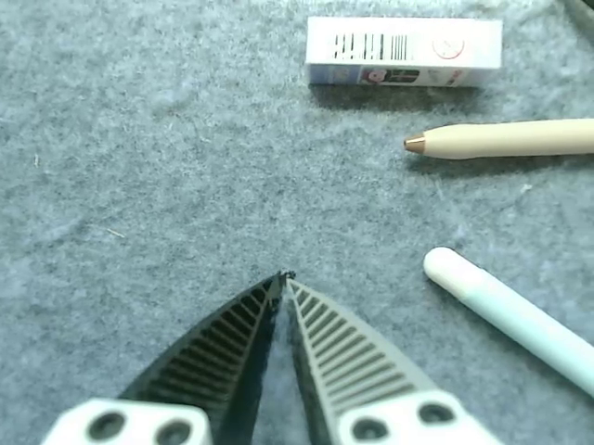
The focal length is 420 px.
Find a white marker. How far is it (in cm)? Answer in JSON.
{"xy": [510, 311], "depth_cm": 12.4}
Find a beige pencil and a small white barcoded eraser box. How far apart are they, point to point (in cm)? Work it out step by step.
Beige pencil: pixel (506, 139), depth ≈ 13.0 cm
Small white barcoded eraser box: pixel (404, 51), depth ≈ 12.7 cm
Offset across the image ≈ 4.2 cm
Depth offset = 13.0 - 12.7 = 0.3 cm
Straight-line distance = √(offset across the image² + depth offset²) = √(4.2² + 0.3²) = 4.2 cm
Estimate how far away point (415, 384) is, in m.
0.083
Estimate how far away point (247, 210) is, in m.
0.141
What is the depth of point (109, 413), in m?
0.072
